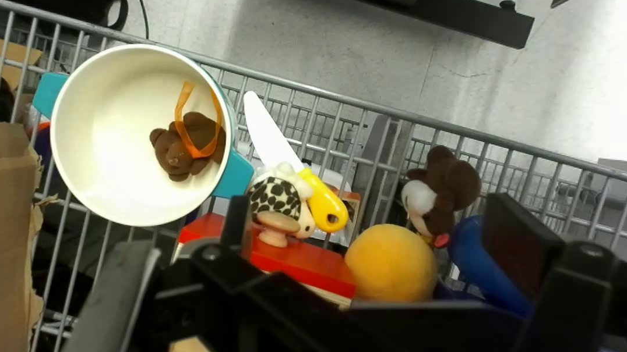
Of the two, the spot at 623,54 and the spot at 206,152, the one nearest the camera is the spot at 206,152.
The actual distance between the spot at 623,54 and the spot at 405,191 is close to 40.5in.
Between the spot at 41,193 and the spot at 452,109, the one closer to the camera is the spot at 41,193.
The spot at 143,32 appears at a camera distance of 41.7in.
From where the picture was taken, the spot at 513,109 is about 42.1in away.
